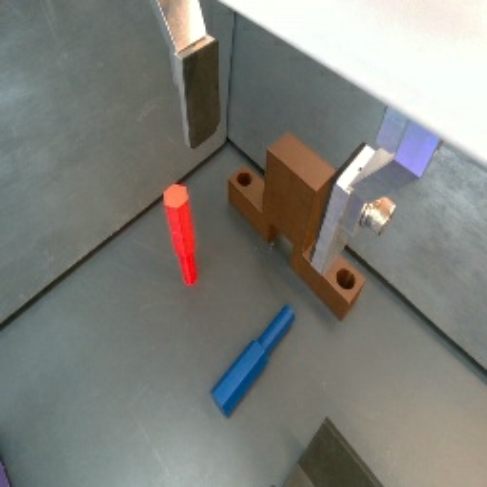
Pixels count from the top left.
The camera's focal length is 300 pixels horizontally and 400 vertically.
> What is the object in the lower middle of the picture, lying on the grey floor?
A blue peg
> What length does the red hexagonal peg seen at column 181, row 233 have (mm)? Just the number.
96
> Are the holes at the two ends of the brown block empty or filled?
Both of the holes look empty.
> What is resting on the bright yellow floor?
The floor is grey, not yellow
> Judging by the image, how wide do you think the red hexagonal peg seen at column 181, row 233 is (mm)? Just the number.
19
